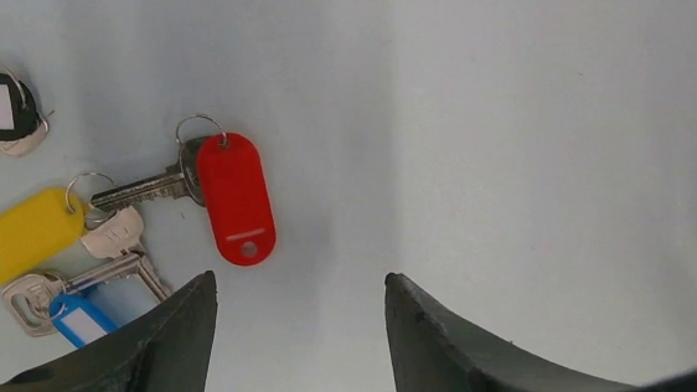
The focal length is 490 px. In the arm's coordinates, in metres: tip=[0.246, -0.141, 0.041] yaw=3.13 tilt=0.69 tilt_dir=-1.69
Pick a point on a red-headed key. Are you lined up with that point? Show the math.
Red-headed key: pixel (230, 163)
Going straight down, the gripper lands at: (291, 258)
Offset right in the image ≈ -0.021 m
Offset up in the image ≈ 0.037 m
Image right, in the arm's axes = (cos(yaw), sin(yaw)) = (cos(3.13), sin(3.13)) = (-1.000, 0.012)
Image up, in the arm's axes = (-sin(yaw), cos(yaw)) = (-0.012, -1.000)
Move = offset right × image right + offset up × image up = -0.021 × (-1.000, 0.012) + 0.037 × (-0.012, -1.000) = (0.021, -0.037) m
New position = tip + move = (0.246, -0.141) + (0.021, -0.037) = (0.267, -0.178) m
Length of the move = √(0.021² + (-0.037)²) = 0.043 m
Lined up (within 0.02 m)? 0.043 ≥ 0.02, so no
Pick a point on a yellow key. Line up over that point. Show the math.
Yellow key: pixel (36, 228)
Going straight down, the gripper lands at: (291, 258)
Offset right in the image ≈ -0.089 m
Offset up in the image ≈ 0.015 m
Image right, in the arm's axes = (cos(yaw), sin(yaw)) = (cos(3.13), sin(3.13)) = (-1.000, 0.012)
Image up, in the arm's axes = (-sin(yaw), cos(yaw)) = (-0.012, -1.000)
Move = offset right × image right + offset up × image up = -0.089 × (-1.000, 0.012) + 0.015 × (-0.012, -1.000) = (0.089, -0.016) m
New position = tip + move = (0.246, -0.141) + (0.089, -0.016) = (0.335, -0.157) m
Length of the move = √(0.089² + (-0.016)²) = 0.090 m
Lined up to begin with (within 0.02 m)? 0.090 ≥ 0.02, so no
